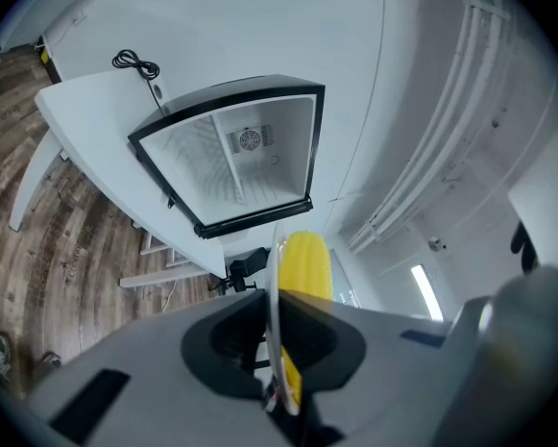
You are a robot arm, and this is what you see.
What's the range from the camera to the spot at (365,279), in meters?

Maybe 2.507 m.

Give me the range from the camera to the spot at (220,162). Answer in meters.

0.548 m from the camera.

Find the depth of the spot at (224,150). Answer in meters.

Estimated at 0.351 m.

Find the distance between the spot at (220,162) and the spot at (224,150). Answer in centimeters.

Estimated: 22.6 cm.

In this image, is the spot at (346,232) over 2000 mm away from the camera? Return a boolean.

true

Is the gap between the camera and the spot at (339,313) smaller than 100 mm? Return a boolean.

true

